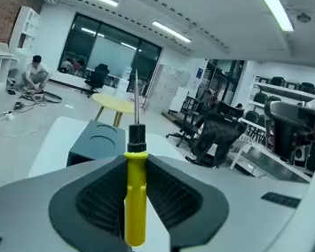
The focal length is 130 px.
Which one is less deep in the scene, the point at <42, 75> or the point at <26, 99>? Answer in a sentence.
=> Of the point at <42, 75> and the point at <26, 99>, the lower depth value goes to the point at <26, 99>.
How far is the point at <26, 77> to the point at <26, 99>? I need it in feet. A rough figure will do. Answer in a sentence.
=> The actual distance between the point at <26, 77> and the point at <26, 99> is close to 2 ft.
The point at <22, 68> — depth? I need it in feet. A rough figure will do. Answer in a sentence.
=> Seen from the camera, the point at <22, 68> lies at a depth of 7 ft.
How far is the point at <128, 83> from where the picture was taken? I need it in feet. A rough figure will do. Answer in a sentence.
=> Looking through the camera, the point at <128, 83> is about 15 ft away.
